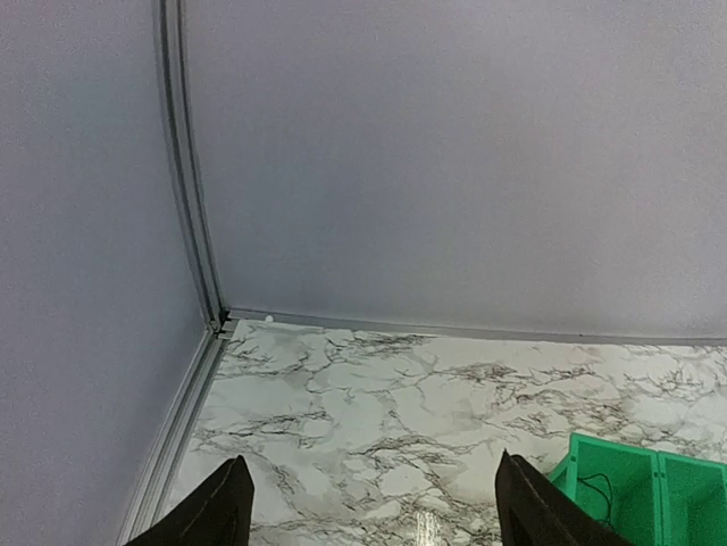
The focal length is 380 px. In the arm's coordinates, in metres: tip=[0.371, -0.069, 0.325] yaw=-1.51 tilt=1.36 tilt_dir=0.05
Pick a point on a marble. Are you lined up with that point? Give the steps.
Marble: pixel (372, 437)
Spot straight below the gripper: below the picture
Offset right in the picture ≈ 0.019 m
Offset up in the picture ≈ 0.197 m
Picture right, in the arm's axes = (cos(yaw), sin(yaw)) = (cos(-1.51), sin(-1.51)) = (0.061, -0.998)
Picture up, in the arm's axes = (-sin(yaw), cos(yaw)) = (0.998, 0.061)
Move = offset right × picture right + offset up × picture up = 0.019 × (0.061, -0.998) + 0.197 × (0.998, 0.061) = (0.198, -0.007) m
Target = tip + move = (0.371, -0.069) + (0.198, -0.007) = (0.569, -0.076) m
Length of the move = √(0.198² + (-0.007)²) = 0.198 m
Lined up (within 0.02 m)? 0.198 ≥ 0.02, so no
